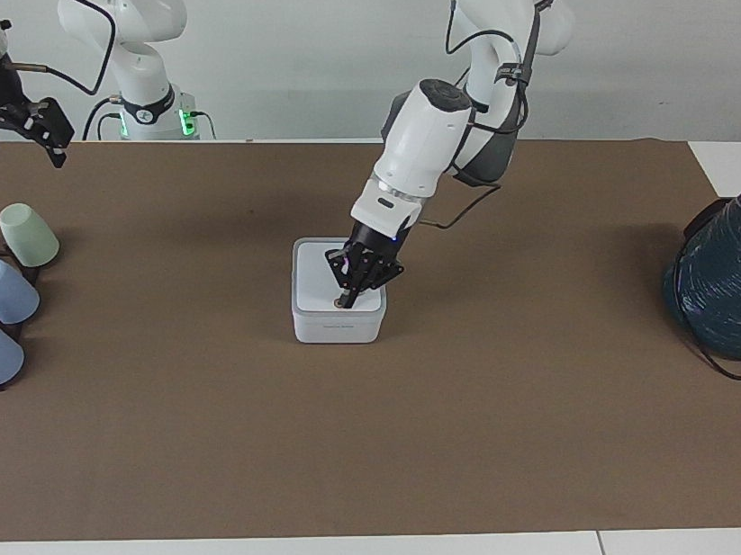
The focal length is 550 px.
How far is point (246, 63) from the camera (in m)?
1.816
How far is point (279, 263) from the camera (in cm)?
104.7
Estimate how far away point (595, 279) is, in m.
1.041
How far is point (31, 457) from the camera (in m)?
0.833
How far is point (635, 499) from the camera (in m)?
0.820
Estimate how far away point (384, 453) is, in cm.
84.8
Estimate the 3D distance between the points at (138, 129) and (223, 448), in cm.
81.4
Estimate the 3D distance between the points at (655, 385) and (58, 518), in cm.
95.5
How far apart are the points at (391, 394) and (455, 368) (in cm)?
12.2
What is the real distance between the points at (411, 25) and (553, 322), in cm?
111.9
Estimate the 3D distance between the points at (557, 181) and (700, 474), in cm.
59.9
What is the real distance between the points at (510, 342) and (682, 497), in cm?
32.6
